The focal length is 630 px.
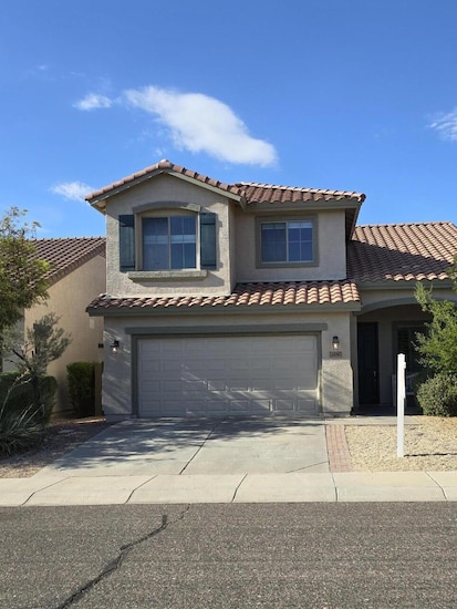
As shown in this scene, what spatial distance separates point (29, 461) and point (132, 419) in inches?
196

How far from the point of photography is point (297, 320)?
16.5 meters

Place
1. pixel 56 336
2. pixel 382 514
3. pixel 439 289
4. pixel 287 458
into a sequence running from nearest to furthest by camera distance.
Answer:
pixel 382 514, pixel 287 458, pixel 56 336, pixel 439 289

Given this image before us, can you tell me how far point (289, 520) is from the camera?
6946mm

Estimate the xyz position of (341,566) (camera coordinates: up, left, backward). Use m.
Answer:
(-2.25, -0.97, -5.21)

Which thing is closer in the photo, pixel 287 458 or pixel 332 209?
pixel 287 458

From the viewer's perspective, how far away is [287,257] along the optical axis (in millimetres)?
18496

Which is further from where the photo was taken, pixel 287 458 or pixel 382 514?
pixel 287 458

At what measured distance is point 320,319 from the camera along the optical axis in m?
16.4

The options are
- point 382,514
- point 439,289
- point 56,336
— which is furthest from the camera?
point 439,289

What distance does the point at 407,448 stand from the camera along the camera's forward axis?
1136cm

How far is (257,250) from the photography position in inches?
728

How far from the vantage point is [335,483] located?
8976mm

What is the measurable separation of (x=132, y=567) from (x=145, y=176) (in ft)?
44.6

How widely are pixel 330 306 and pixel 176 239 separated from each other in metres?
4.86

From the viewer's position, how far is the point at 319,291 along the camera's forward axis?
16.8 meters

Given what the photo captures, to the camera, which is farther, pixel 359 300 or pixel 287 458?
pixel 359 300

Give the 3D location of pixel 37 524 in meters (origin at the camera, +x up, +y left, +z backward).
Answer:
(-2.56, 2.22, -7.33)

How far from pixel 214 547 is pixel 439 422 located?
988cm

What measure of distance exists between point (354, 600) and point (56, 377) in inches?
608

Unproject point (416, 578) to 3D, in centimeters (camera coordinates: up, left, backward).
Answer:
(-220, -151, -481)

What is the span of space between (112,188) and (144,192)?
0.87 meters

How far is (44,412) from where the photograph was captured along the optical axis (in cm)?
1449
